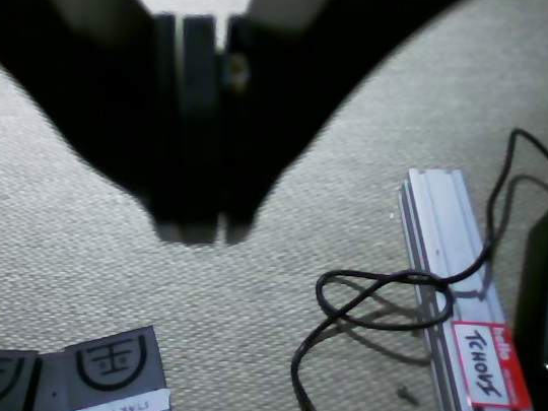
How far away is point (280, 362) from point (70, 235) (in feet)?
0.953

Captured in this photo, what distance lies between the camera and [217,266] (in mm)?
654

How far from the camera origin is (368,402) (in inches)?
23.17

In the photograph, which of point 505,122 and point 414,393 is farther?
point 505,122

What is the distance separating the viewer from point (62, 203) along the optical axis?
0.680 meters

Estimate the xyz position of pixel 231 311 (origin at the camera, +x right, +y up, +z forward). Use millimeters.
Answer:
(-47, -118, 626)

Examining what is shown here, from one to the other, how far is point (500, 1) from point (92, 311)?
0.846 m

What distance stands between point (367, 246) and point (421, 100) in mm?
273

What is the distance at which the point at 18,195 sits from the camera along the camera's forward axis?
0.678 metres

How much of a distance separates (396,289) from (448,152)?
0.236 m

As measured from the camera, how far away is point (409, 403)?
0.592 metres

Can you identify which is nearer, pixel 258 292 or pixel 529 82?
pixel 258 292

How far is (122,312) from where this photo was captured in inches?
24.05

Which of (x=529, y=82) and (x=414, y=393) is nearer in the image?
(x=414, y=393)

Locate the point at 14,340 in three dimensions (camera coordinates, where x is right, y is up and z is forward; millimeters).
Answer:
(-282, -149, 580)

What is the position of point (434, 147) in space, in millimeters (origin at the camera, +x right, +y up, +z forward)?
(218, 81, 791)

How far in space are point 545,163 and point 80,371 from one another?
63.7cm

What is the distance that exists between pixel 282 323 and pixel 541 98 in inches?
20.79

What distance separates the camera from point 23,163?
0.707 m

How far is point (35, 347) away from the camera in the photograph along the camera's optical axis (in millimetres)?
579

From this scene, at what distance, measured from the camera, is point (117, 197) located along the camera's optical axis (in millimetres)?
693
